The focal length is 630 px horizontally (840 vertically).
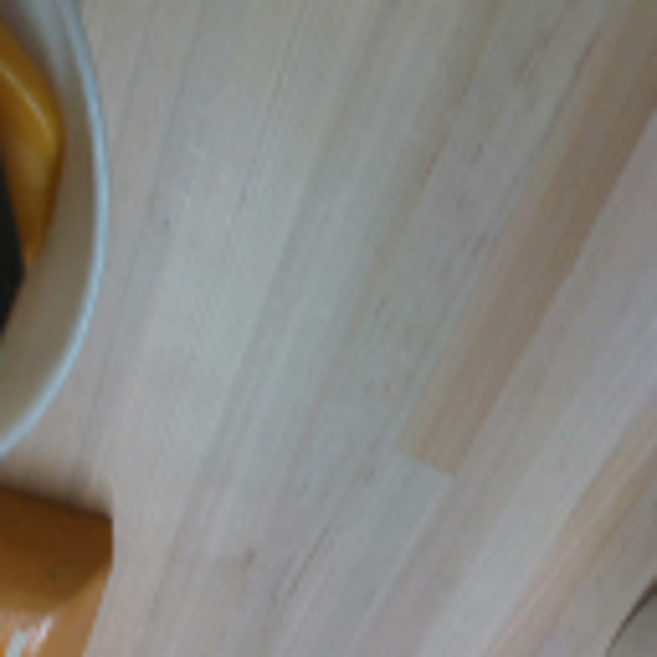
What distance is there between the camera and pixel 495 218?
8.31 inches

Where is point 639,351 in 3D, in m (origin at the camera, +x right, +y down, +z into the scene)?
(0.123, 0.007, 0.254)

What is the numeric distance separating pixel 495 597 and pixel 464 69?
0.20 meters

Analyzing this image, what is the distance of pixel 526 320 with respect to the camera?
9.20 inches

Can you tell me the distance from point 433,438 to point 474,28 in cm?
11.8

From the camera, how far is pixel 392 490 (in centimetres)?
25.6

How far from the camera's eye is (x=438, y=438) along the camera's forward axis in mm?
250

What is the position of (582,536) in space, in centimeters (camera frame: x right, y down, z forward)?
(11.8, 7.3, 29.9)

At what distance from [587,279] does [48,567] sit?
0.20 meters

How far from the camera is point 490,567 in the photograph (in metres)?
0.29

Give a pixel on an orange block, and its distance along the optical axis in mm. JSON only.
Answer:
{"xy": [48, 577], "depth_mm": 204}

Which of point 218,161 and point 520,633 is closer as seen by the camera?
point 218,161

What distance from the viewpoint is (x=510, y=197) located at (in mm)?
209

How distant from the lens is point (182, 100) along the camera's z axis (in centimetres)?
17.2

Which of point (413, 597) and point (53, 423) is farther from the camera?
point (413, 597)

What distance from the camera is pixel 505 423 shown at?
25.5 centimetres

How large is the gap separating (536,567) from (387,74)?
0.20m
